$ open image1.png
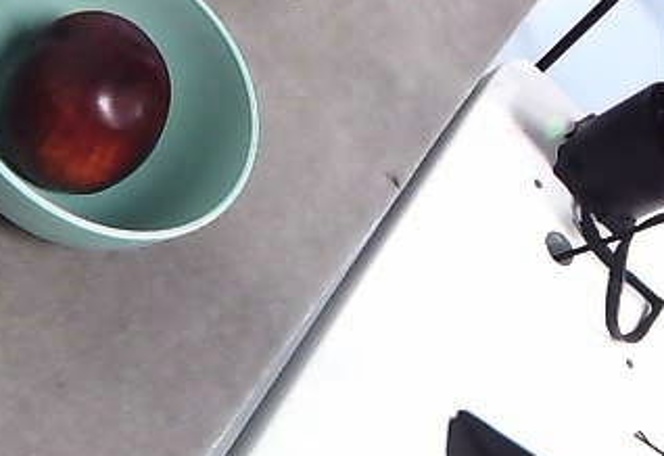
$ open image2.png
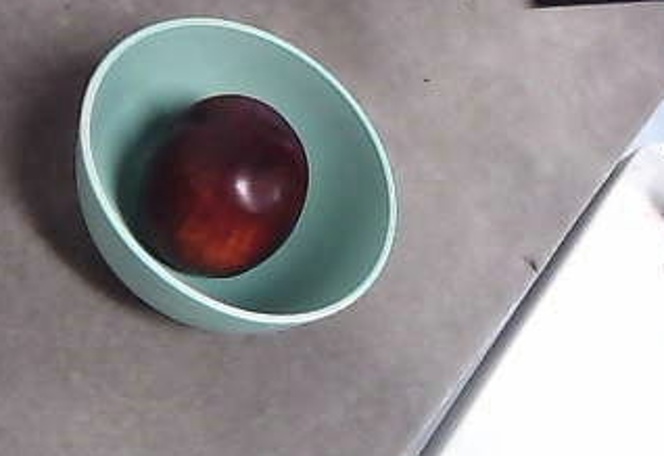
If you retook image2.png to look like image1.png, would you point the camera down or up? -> Down
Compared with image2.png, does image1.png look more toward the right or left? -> Right
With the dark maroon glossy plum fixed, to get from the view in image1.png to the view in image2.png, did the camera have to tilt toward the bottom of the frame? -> No
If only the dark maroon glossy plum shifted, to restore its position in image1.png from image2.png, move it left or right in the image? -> Left
